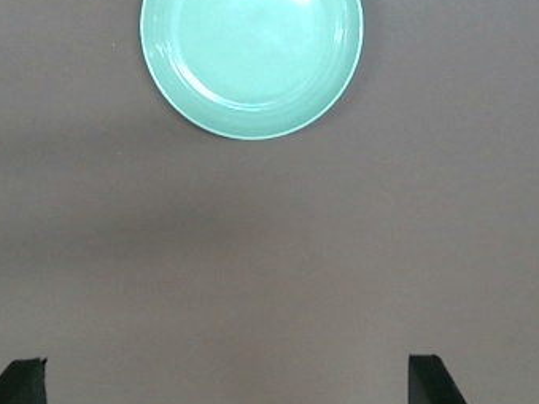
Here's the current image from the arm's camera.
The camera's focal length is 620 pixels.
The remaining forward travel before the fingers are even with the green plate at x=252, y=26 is 422 mm.
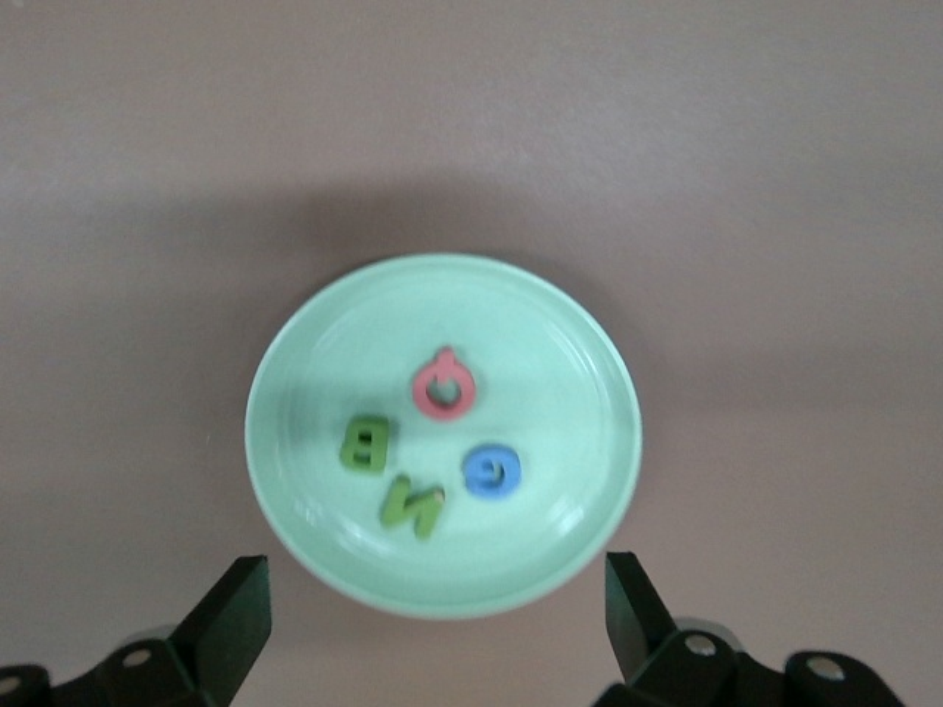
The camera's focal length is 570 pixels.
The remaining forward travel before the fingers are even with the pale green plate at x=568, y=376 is 134 mm.
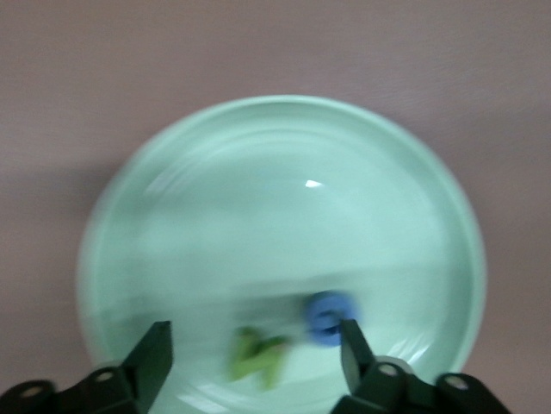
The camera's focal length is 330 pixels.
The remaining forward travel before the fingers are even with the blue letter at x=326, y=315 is 23 mm.
